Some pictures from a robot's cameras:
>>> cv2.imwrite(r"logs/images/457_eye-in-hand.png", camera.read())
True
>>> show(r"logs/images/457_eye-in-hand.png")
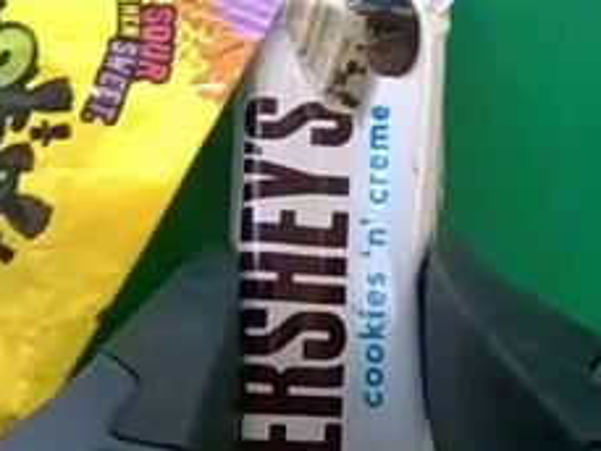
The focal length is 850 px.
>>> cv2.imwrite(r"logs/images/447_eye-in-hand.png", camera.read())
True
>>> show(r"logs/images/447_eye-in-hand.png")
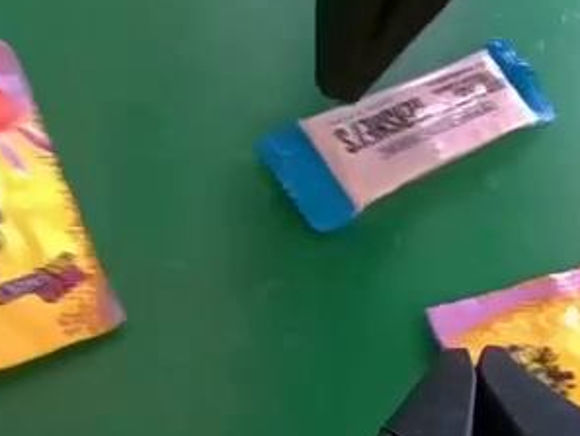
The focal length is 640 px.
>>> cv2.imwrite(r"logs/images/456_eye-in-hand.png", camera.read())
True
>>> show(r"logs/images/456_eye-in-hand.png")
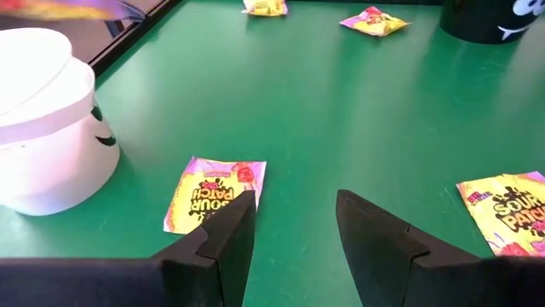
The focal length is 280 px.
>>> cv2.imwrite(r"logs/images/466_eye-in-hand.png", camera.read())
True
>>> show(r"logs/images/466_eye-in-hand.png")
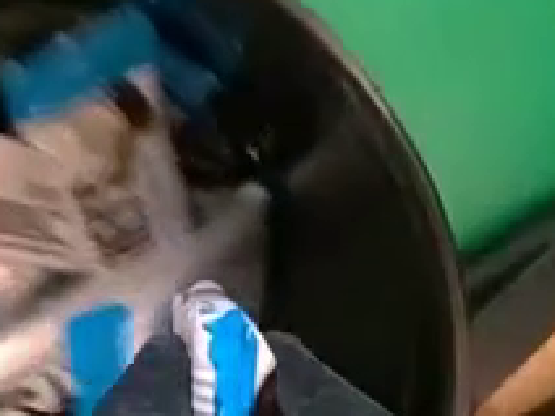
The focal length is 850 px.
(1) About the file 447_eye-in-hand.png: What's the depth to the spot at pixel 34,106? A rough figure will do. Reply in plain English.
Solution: The spot at pixel 34,106 sits about 18cm away.
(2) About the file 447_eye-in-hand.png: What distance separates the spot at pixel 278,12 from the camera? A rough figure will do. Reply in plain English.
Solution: Approximately 21cm.
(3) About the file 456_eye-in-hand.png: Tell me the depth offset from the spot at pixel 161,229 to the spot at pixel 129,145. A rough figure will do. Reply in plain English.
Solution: Close to 7cm.
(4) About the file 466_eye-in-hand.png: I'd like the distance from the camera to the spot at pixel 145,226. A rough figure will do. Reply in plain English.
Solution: About 19cm.
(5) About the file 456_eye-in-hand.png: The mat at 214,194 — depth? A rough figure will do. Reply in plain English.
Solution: 25cm, roughly.
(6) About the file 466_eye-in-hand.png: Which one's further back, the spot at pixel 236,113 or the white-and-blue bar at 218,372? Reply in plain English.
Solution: The spot at pixel 236,113, it's more distant.
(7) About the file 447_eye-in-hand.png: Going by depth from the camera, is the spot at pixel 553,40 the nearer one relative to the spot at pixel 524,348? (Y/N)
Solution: N.
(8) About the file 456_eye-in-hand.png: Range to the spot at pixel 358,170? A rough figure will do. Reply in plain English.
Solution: Its depth is about 26cm.
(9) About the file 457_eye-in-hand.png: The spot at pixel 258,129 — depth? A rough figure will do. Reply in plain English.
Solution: Somewhere near 9cm.
